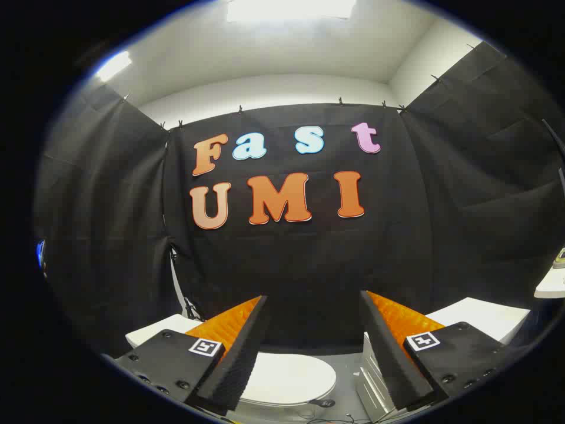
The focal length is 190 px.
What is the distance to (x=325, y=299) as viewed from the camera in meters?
1.090

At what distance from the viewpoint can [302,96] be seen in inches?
69.46

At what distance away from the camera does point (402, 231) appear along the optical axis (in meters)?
1.035

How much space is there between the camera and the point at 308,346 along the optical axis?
108.8 cm

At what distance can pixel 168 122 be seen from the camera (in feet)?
5.741

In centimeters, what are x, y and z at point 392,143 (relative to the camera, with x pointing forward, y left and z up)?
(116.8, -78.0, 59.7)

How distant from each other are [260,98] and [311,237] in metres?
1.765

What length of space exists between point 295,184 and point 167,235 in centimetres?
112.4

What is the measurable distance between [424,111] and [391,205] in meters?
1.059

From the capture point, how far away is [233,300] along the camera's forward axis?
1263mm

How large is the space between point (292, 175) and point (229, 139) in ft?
2.149

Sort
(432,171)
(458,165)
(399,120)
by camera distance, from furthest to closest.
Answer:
(399,120), (432,171), (458,165)

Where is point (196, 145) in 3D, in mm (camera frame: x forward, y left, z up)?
(1449, 758, 644)

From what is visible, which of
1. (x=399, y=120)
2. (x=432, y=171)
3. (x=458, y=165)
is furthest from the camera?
(x=399, y=120)

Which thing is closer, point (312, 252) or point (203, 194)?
point (312, 252)

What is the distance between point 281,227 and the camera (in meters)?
1.185

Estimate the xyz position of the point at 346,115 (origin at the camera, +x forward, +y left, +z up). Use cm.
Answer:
(127.9, -46.4, 87.8)

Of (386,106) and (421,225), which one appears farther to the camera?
(386,106)

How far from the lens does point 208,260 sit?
4.295ft

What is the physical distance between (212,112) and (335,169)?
1.564 meters

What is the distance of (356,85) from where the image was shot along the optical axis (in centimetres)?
182.7

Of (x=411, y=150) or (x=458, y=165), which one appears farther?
(x=411, y=150)

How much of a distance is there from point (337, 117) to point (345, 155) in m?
0.420
